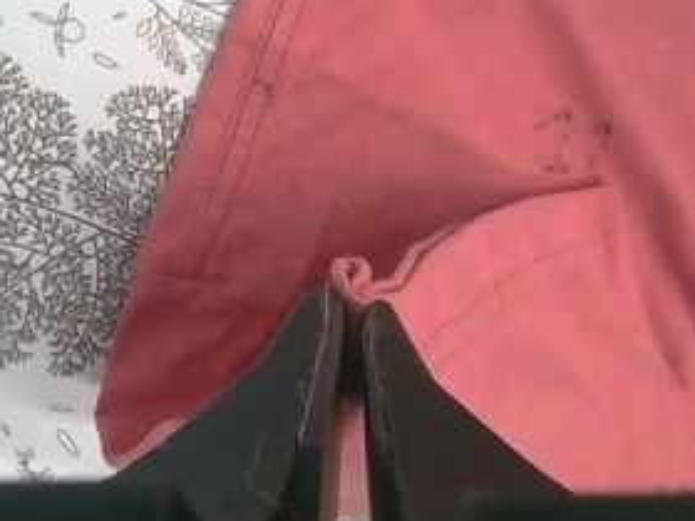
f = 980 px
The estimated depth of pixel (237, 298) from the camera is 26.0 cm.
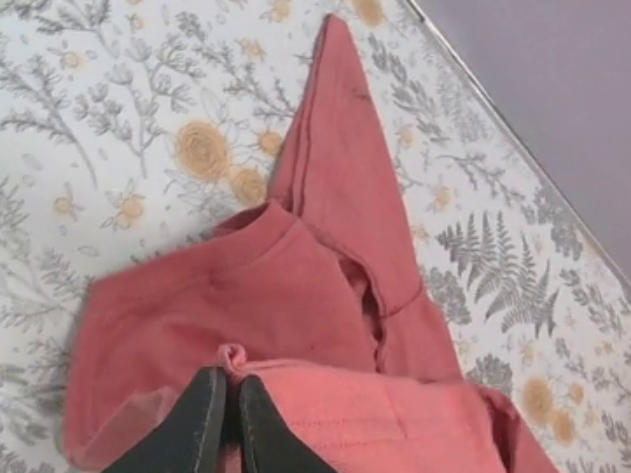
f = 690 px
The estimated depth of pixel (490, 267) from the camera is 59.1 cm.
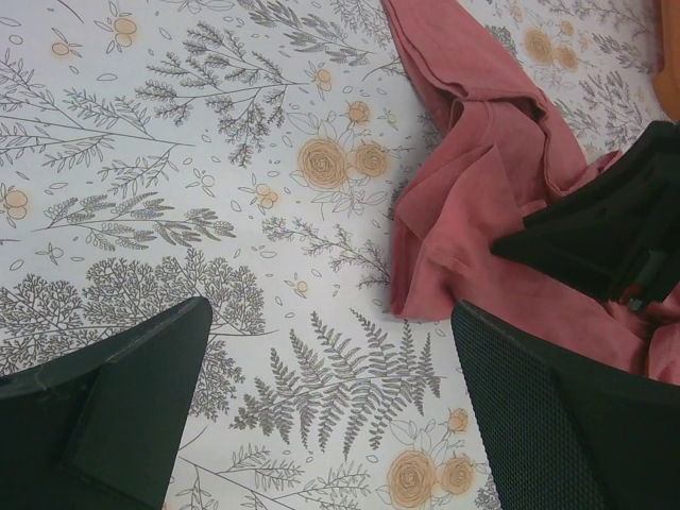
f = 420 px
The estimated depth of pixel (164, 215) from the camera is 26.0 cm.
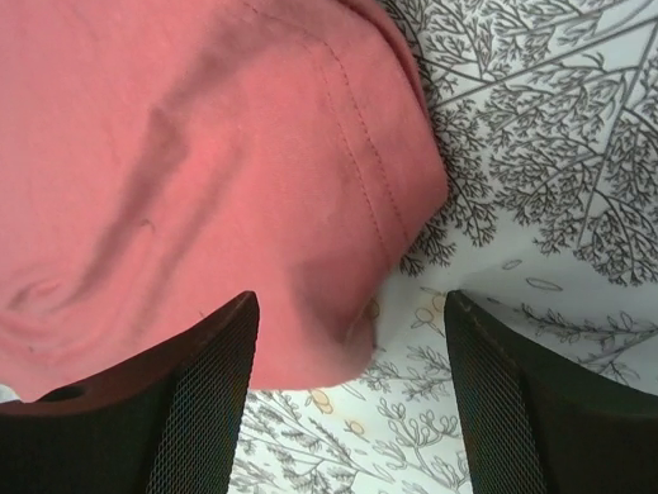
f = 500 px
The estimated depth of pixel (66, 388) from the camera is 7.8 cm.
